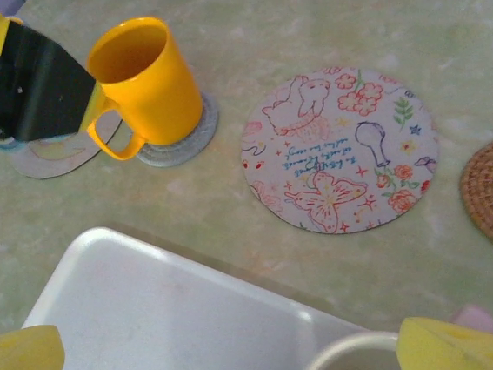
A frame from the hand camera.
1. Describe the move, relative to the hand, that would put the fingertips at the yellow cup.
3.4 inches to the left, 2.3 inches up, 11.3 inches forward
2. What is the fingertip distance to the grey coaster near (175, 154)?
11.1 inches
3. Robot, how far forward along the gripper's axis is the white tray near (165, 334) from your fingertips?
5.5 inches
